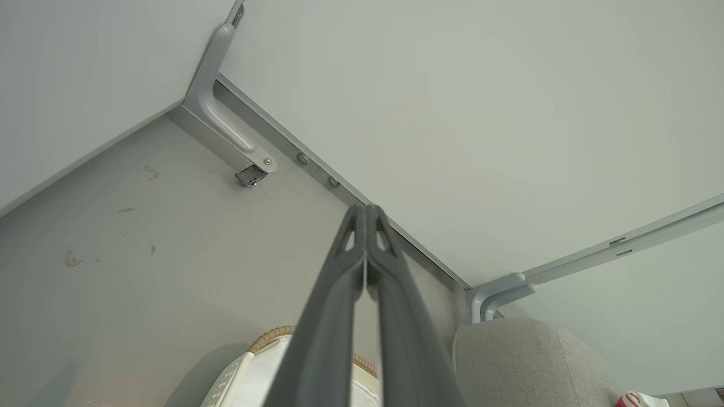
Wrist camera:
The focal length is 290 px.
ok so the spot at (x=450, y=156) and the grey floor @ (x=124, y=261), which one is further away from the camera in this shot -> the spot at (x=450, y=156)
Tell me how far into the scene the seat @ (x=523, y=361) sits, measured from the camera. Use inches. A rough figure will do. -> approx. 21 in
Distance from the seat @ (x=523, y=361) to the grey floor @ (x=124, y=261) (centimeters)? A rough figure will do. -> approx. 69 cm
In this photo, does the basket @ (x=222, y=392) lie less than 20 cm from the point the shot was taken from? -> nope
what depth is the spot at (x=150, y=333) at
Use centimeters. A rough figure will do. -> approx. 39 cm
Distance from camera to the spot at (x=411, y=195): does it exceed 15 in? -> yep
